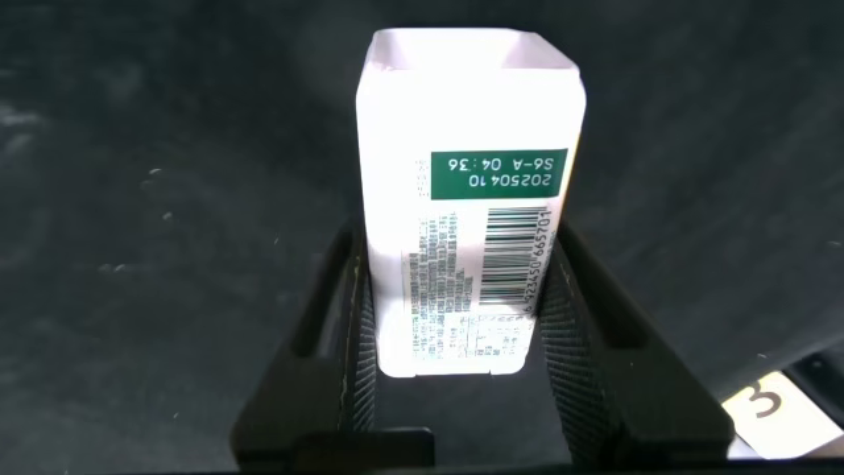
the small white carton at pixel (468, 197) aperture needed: 4 centimeters
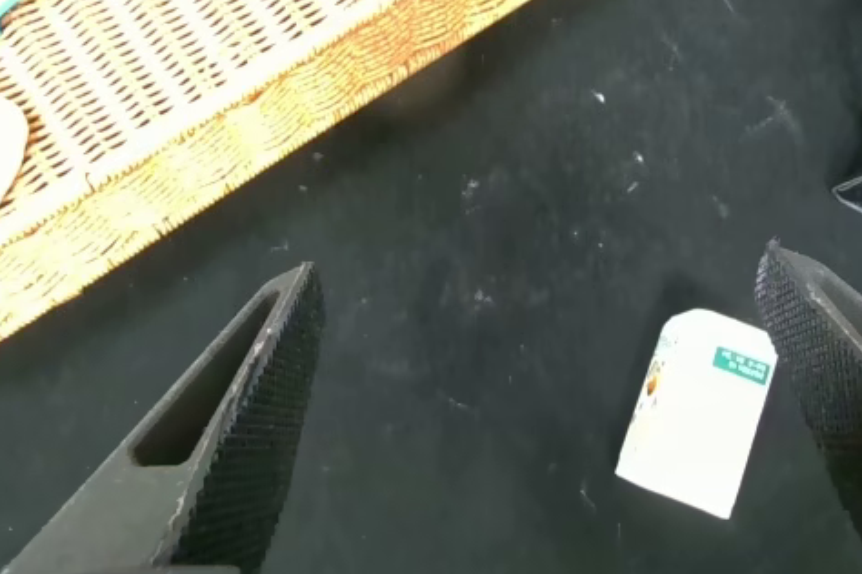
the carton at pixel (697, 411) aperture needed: 5 centimeters
